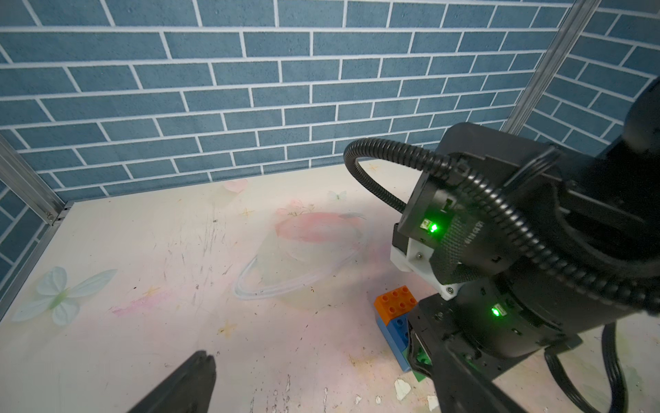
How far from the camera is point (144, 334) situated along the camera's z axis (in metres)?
0.302

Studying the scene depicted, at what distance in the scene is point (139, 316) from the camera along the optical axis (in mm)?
317

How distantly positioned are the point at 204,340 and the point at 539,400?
1.348ft

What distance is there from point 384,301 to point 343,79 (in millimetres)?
418

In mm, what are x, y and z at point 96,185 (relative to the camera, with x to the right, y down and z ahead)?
(-472, -70, 481)

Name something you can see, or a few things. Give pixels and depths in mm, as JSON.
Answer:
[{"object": "orange brick", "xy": [395, 304], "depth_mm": 292}, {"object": "blue brick", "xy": [396, 330], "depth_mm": 270}]

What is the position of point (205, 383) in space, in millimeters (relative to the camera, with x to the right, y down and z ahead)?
(-42, 55, 84)

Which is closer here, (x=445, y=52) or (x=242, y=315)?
(x=242, y=315)

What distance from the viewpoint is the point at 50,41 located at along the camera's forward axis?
33.4 centimetres

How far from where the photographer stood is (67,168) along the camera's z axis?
0.447 meters

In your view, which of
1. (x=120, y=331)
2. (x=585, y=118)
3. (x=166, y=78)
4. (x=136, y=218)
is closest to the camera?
(x=120, y=331)

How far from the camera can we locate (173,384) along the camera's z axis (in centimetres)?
7.2

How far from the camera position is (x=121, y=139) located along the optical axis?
0.441m

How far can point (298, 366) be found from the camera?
0.283m

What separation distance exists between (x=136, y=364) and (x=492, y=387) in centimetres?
36.5

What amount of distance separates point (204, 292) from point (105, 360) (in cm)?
12.4

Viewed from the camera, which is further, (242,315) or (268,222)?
(268,222)

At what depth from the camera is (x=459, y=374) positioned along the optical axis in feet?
0.244
